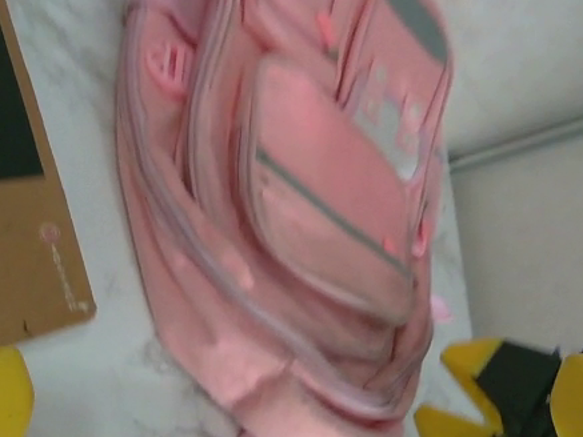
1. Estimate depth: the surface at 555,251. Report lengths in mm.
750
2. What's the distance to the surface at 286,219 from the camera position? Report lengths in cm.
30.5
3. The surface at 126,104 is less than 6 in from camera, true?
nope
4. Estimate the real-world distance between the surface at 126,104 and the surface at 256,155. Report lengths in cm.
7.5
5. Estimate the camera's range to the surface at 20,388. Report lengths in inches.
3.6
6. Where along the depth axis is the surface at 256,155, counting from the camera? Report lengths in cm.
29.3
